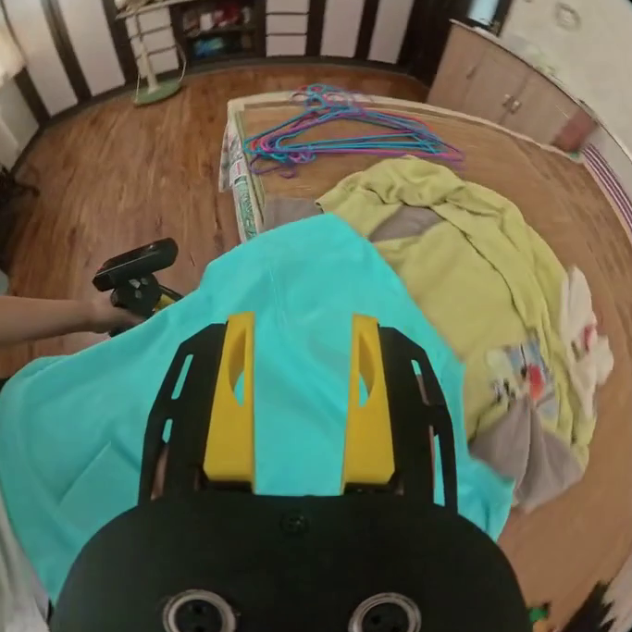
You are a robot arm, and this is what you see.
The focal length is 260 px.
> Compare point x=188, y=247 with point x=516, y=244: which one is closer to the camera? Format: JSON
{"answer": "point x=516, y=244"}
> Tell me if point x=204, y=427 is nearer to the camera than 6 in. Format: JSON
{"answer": true}
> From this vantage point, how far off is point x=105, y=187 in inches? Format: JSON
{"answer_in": 46.0}
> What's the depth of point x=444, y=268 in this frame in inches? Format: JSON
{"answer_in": 17.0}
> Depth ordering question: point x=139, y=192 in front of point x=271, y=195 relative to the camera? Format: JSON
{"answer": false}
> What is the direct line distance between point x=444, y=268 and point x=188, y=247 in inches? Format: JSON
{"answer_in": 42.4}
